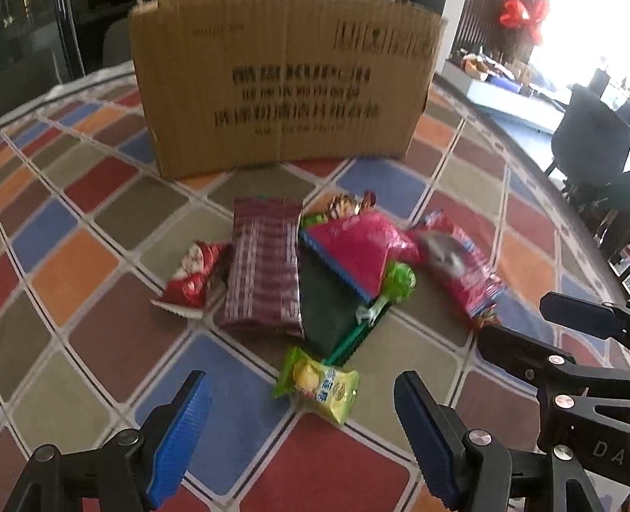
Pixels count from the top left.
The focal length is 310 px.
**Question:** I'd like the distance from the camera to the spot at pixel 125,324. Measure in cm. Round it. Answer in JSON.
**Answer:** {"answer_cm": 17}

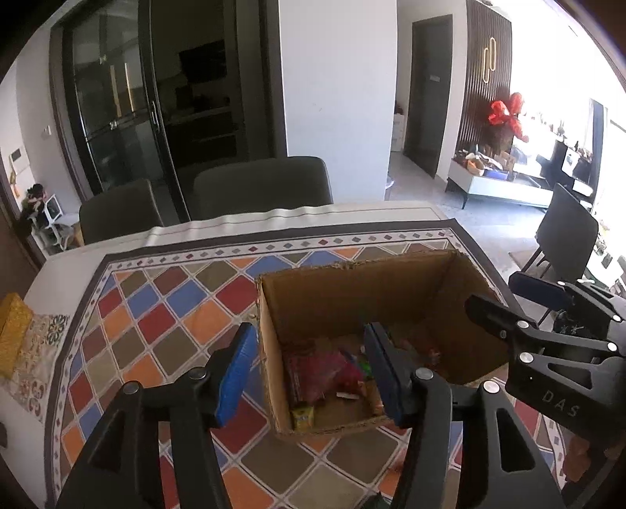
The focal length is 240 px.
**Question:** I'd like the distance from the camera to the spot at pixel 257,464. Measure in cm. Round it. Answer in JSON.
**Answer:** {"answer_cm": 21}

